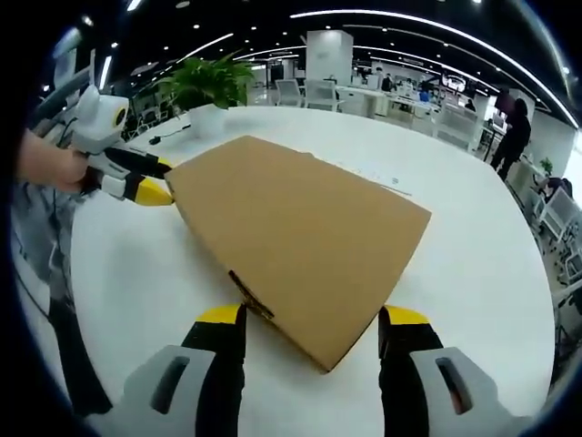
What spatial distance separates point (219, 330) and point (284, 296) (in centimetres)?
4.0

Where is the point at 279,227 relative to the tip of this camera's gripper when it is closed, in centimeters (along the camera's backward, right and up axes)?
(-0.6, -2.9, 5.2)

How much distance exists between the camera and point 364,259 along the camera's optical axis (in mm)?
117

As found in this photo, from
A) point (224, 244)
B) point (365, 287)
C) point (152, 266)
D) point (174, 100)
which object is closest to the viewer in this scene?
point (365, 287)

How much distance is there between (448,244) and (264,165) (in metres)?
0.292

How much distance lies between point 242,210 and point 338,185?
8.7cm

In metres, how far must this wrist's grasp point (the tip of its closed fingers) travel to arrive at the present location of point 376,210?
0.083

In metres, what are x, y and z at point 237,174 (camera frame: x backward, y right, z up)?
(-0.188, -0.070, 0.049)

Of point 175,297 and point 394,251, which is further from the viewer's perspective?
point 175,297

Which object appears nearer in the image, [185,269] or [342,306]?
[342,306]

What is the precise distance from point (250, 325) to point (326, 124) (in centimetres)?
70.8

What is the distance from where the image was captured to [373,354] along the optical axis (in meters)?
0.143

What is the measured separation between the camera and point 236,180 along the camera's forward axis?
180 mm

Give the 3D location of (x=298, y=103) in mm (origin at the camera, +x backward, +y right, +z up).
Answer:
(-2572, -99, 1833)

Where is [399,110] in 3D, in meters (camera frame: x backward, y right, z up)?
(-4.757, 2.963, 3.484)

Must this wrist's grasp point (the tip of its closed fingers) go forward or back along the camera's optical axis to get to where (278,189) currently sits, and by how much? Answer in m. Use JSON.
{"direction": "forward", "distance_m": 0.037}

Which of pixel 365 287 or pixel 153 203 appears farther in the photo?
pixel 153 203

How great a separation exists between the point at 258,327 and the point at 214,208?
12.2 centimetres

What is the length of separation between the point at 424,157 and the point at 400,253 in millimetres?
519

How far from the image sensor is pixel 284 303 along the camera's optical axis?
97 millimetres

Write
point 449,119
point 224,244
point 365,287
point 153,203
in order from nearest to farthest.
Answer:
point 365,287 → point 224,244 → point 153,203 → point 449,119

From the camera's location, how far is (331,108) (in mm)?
2364

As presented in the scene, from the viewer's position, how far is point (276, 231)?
0.131m

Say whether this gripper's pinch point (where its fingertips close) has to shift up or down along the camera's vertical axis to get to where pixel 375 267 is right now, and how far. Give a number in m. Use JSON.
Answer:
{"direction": "up", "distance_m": 0.027}

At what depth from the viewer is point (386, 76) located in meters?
3.746

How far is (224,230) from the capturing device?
0.433 ft

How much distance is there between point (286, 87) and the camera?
2.441 m
